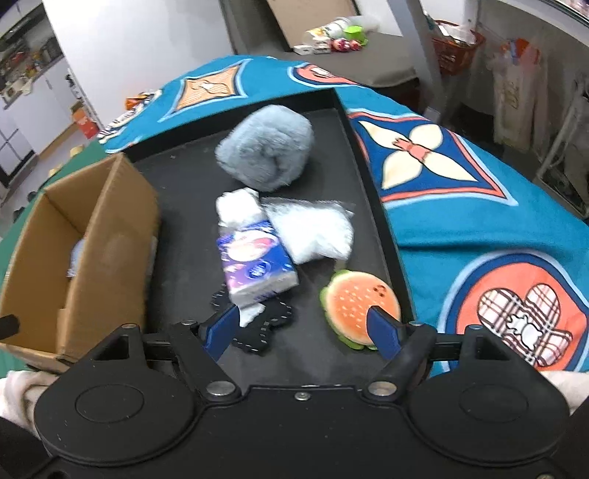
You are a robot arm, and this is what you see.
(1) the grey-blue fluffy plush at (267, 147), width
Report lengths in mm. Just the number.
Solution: 84
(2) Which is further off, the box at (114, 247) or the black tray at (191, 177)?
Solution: black tray
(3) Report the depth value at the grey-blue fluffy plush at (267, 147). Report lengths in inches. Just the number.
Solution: 8.6
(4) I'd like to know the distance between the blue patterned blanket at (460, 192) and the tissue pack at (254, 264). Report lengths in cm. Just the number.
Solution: 20.5
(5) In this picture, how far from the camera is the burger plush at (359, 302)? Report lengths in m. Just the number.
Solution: 0.171
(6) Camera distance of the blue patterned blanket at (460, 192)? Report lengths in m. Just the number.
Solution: 0.235
